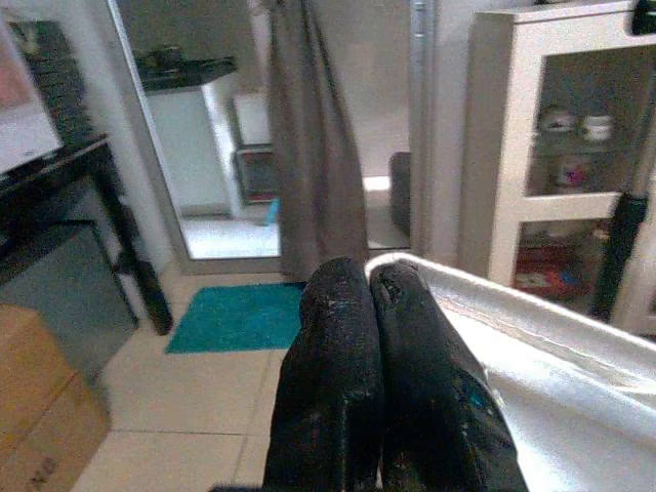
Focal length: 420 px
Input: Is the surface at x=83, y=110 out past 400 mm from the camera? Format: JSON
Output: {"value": true}
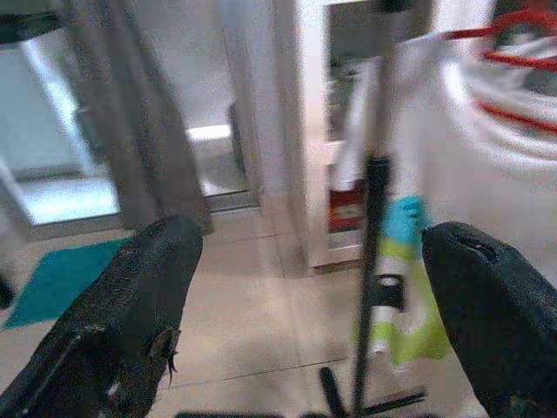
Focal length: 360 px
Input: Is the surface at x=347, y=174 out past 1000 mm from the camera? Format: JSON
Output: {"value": false}
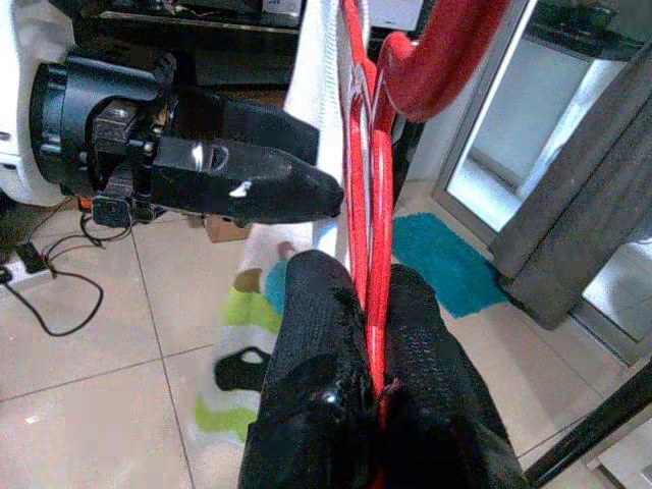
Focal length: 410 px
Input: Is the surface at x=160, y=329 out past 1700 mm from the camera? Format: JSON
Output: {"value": false}
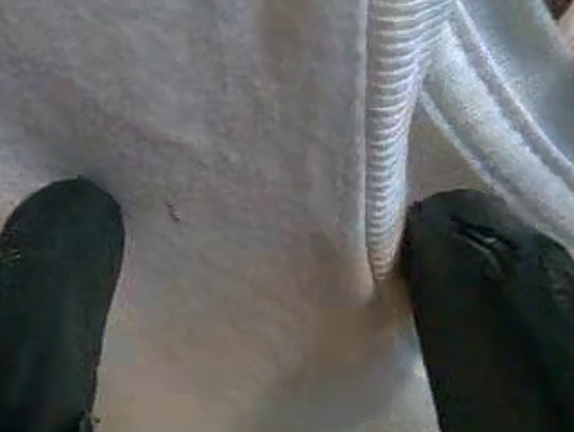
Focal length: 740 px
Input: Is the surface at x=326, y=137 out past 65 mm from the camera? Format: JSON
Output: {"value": true}
